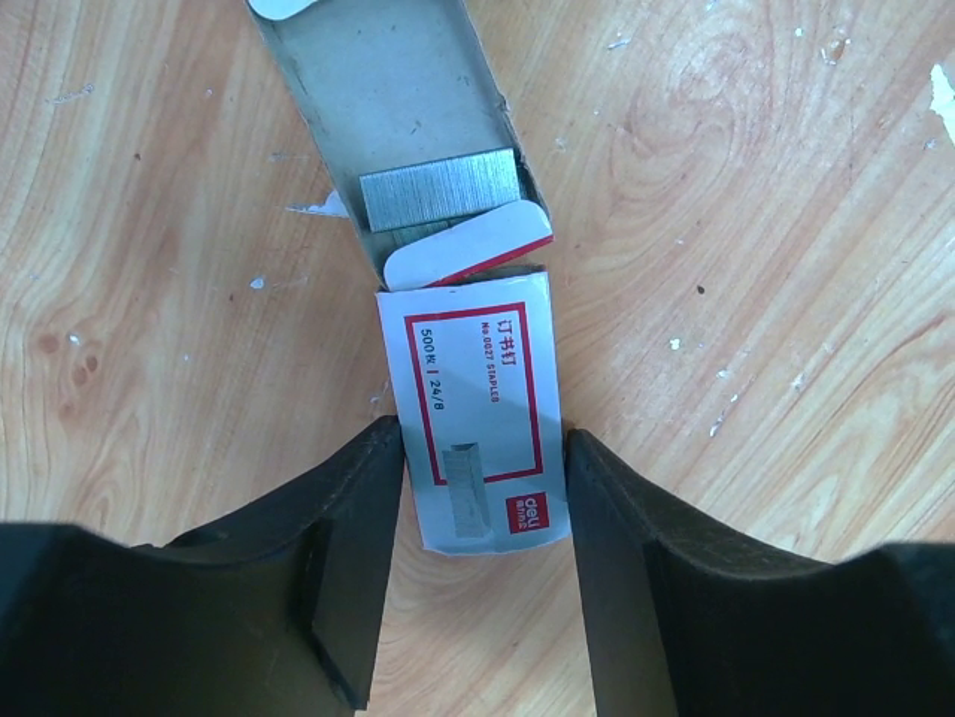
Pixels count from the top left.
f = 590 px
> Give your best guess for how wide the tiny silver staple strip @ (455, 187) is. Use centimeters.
1
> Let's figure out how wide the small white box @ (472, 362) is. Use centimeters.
4
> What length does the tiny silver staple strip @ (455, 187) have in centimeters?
3
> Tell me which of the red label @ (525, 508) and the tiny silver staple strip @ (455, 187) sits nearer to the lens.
tiny silver staple strip
